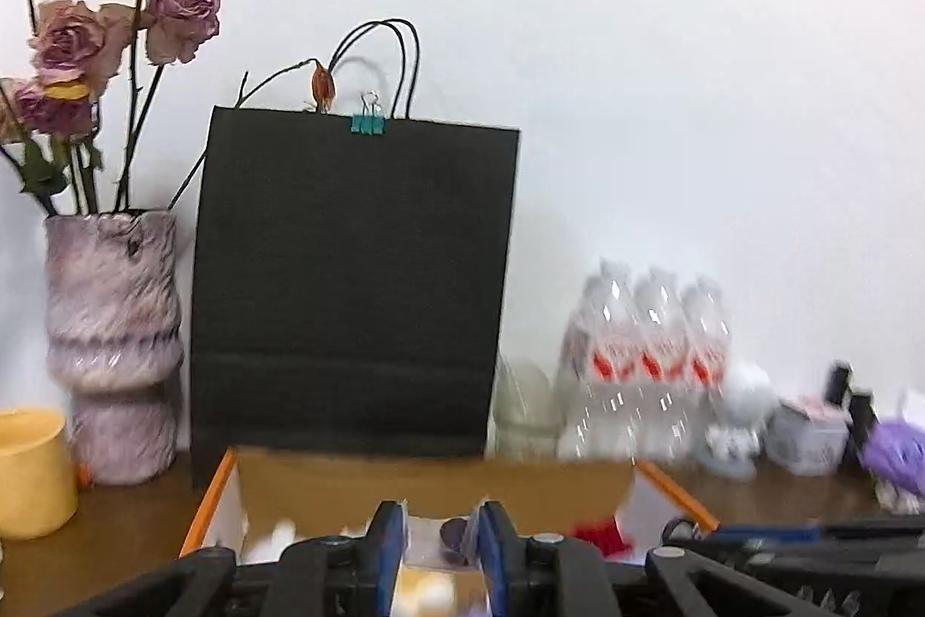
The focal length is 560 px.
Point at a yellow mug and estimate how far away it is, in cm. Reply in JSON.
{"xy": [13, 486], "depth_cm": 32.3}
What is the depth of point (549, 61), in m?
0.508
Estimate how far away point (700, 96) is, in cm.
54.3
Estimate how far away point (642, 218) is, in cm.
57.7
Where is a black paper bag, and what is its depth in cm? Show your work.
Pixel: (352, 262)
Edges: (193, 293), (500, 314)
Apparent span = √((500 − 193)² + (314 − 293)²) = 308 px
Real span ≈ 25.0 cm
Distance from the camera = focal length × real span / apparent span = 560 × 25.0 / 308 = 45.5 cm
